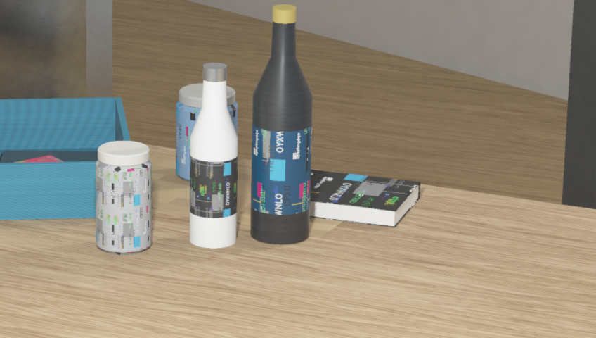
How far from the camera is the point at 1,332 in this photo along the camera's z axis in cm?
279.2

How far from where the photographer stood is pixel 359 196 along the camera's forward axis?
10.532 feet

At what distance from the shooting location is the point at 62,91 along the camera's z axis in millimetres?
4738

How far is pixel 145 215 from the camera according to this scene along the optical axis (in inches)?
119.67

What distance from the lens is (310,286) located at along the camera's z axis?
2956mm

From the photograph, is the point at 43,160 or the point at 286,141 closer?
the point at 286,141

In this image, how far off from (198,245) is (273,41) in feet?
0.908

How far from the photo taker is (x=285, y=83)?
3.037 m

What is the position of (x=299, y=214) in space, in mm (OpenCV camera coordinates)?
(2, 58, 3090)

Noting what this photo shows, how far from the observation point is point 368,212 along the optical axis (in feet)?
10.401

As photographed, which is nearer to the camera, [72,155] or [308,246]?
[308,246]

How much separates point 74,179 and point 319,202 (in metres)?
0.321

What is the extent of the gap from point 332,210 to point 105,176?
334 millimetres

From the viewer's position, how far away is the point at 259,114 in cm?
305.2

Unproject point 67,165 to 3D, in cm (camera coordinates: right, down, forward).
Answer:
(-29.9, -0.5, 314.7)

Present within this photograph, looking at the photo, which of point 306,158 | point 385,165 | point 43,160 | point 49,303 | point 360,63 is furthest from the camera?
point 360,63

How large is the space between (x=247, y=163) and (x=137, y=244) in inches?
16.05
